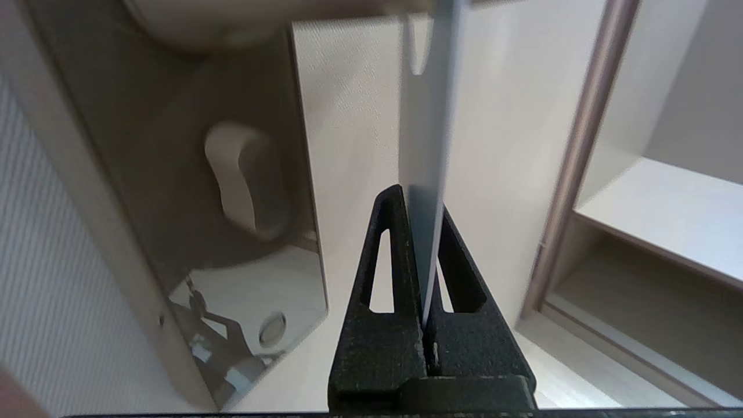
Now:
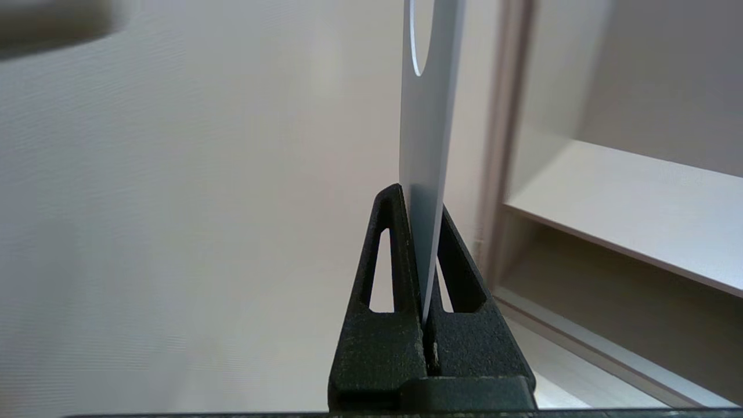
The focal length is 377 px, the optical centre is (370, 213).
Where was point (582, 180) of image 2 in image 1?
[650, 195]
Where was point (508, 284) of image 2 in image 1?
[562, 292]
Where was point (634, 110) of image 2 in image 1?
[711, 131]
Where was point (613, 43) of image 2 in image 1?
[695, 63]
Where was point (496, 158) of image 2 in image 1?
[571, 164]
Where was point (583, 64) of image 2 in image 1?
[662, 82]
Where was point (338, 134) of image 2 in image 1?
[489, 113]
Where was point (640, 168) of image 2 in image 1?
[712, 189]
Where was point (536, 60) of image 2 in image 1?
[624, 73]
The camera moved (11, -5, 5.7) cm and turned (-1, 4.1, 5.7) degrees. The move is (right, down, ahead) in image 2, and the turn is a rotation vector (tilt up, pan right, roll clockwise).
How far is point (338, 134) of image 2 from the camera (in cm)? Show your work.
Same point in image 1: (489, 113)
Lens distortion: small
With the camera's turn undone = (489, 113) rotated by (1, -4.1, -5.7) degrees = (450, 98)
Parallax in x = 450 − 338 = 112 px
Pixels from centre = 450 − 370 = 80 px
Depth = (focal length × move right − pixels from centre × move ahead) ÷ parallax = (377 × 11 − 80 × 5.7) ÷ 112 = (4147 − 456) ÷ 112 = 3691 ÷ 112 = 33.0 cm
